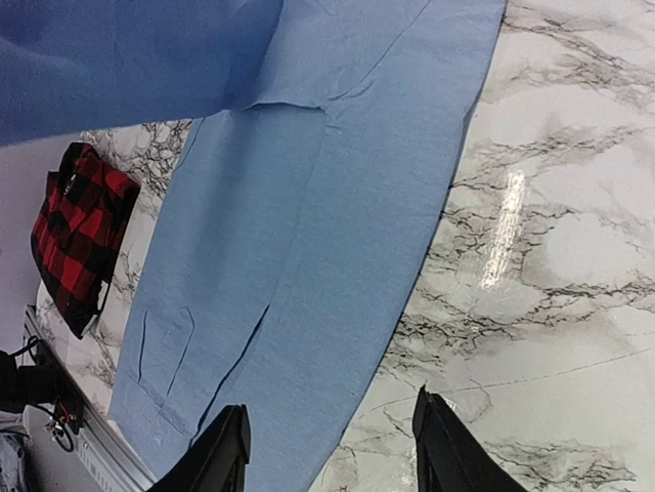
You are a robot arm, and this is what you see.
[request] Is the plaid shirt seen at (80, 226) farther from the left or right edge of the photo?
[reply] right
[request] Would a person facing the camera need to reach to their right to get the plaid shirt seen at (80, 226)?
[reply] yes
